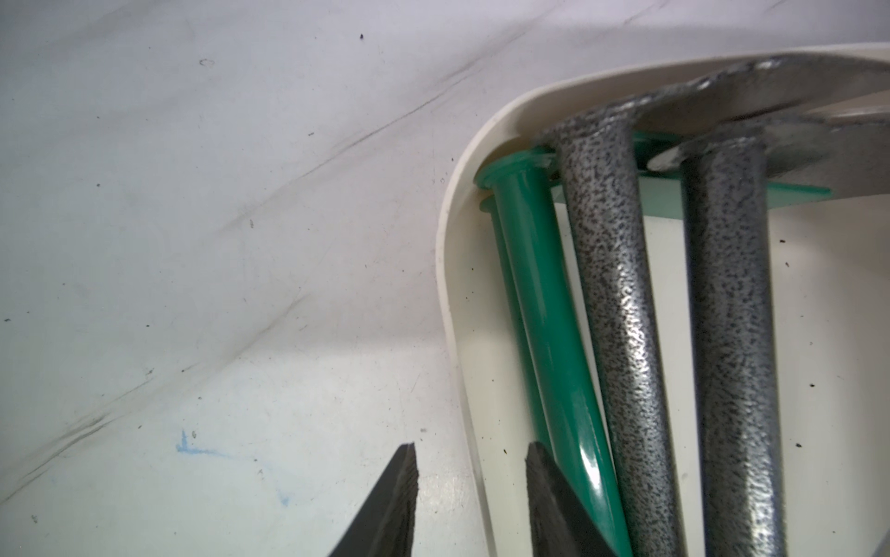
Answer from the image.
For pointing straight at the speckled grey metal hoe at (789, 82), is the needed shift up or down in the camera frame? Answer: Up.
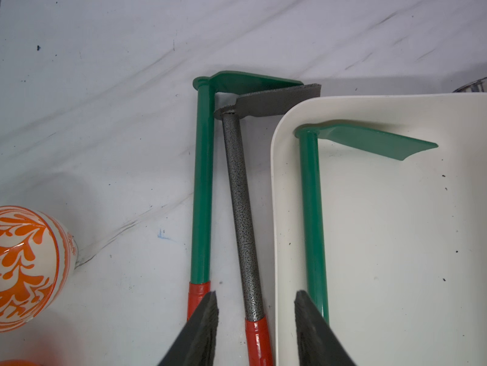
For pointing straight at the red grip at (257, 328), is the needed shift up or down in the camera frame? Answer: Down.
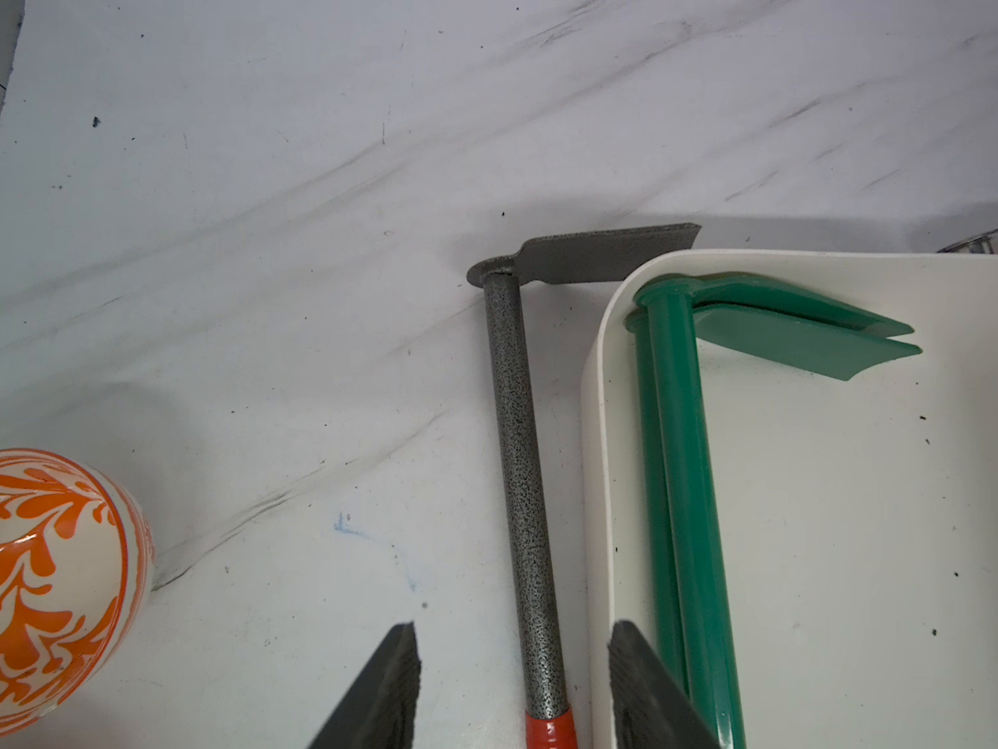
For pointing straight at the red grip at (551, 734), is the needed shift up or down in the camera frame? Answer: Down.
